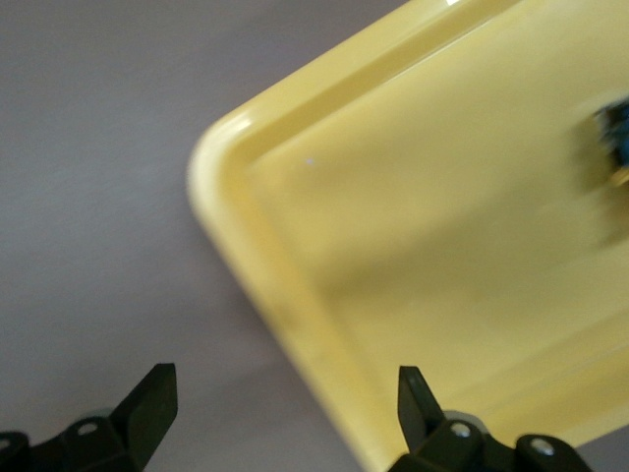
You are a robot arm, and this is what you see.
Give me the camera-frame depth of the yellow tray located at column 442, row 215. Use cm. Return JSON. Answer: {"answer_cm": 22.5}
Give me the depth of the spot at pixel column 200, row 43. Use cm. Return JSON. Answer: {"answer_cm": 20.5}
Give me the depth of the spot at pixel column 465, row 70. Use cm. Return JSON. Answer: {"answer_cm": 20.7}
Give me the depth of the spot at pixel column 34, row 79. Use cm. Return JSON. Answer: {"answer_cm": 20.9}
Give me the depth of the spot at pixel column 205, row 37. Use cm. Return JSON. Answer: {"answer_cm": 20.5}
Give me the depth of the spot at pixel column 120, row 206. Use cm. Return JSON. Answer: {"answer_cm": 22.5}
